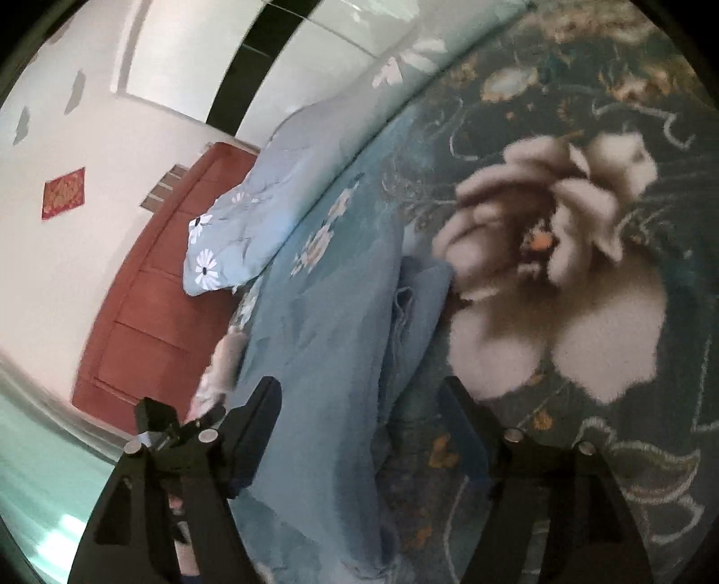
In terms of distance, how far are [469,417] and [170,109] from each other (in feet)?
8.341

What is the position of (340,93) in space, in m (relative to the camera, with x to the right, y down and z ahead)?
(-0.104, -1.221, 1.208)

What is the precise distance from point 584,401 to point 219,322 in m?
1.232

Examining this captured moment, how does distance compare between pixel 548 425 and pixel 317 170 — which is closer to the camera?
pixel 548 425

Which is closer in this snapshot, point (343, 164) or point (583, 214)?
point (583, 214)

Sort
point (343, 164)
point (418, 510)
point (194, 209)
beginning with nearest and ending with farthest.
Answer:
point (418, 510) → point (343, 164) → point (194, 209)

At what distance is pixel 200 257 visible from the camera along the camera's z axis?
928 mm

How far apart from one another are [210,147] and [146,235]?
811mm

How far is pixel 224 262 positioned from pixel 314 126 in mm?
735

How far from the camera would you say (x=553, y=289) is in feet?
0.314

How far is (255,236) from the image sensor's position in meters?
0.829

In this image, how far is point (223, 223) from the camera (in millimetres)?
936

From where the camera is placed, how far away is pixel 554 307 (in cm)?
9.3

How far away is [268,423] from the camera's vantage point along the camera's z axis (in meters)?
0.093

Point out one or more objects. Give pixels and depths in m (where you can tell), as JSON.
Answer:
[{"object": "pillow", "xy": [252, 225], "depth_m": 0.894}, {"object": "floral bedspread", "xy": [607, 337]}]

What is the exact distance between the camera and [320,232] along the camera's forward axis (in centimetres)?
47.4

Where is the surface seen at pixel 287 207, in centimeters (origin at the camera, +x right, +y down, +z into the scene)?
(-18.1, -25.8, 65.1)

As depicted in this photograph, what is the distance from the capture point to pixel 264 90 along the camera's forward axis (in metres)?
1.307
